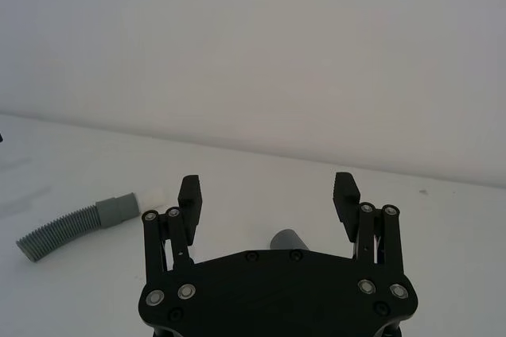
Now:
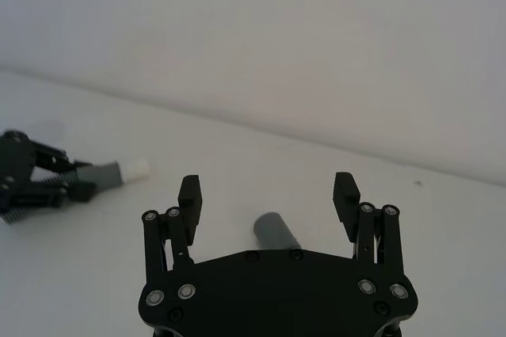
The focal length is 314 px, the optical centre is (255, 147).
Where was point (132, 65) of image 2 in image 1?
[138, 101]
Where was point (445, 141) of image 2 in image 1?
[443, 149]
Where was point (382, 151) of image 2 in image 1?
[383, 163]
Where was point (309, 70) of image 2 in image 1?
[308, 93]
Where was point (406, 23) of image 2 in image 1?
[393, 43]
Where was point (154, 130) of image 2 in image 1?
[164, 161]
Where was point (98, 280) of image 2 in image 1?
[125, 306]
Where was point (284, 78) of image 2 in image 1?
[284, 102]
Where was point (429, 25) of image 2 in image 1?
[413, 44]
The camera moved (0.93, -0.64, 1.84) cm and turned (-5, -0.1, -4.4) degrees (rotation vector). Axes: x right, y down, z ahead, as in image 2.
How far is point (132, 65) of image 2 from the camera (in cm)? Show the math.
In image 1: (138, 101)
Lens distortion: small
Without the rotation = (138, 101) rotated by (5, 0.1, 4.4) degrees = (142, 64)
Shift in x = 142 - 132 = 10 px
Pixels from centre = 142 - 255 = -113 px
Depth = (focal length · move right - pixels from centre · move ahead) / shift = (314 · 0.93 - (-113) · 1.84) / 10 = (292.02 - (-207.92)) / 10 = 499.94 / 10 = 50.0 cm
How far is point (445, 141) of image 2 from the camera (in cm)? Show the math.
In image 1: (443, 149)
Lens distortion: small
Without the rotation = (443, 149) rotated by (5, 0.1, 4.4) degrees = (444, 136)
Shift in y = 136 - 141 = -5 px, too small to triangulate
Depth by eye ≈ 36.3 cm
